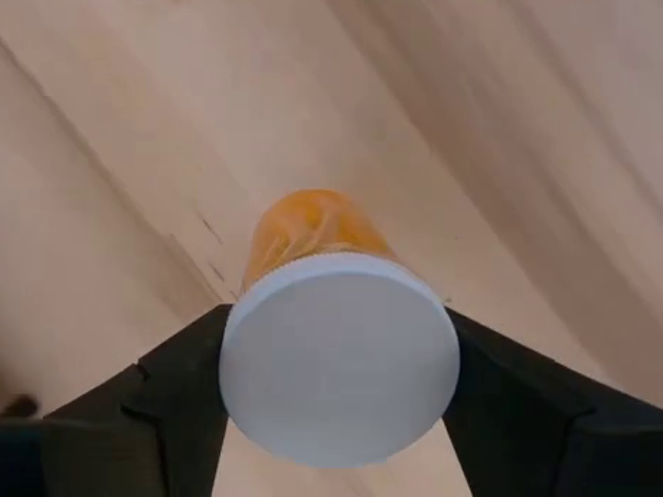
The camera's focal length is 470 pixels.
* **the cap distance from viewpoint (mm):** 83
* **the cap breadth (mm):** 44
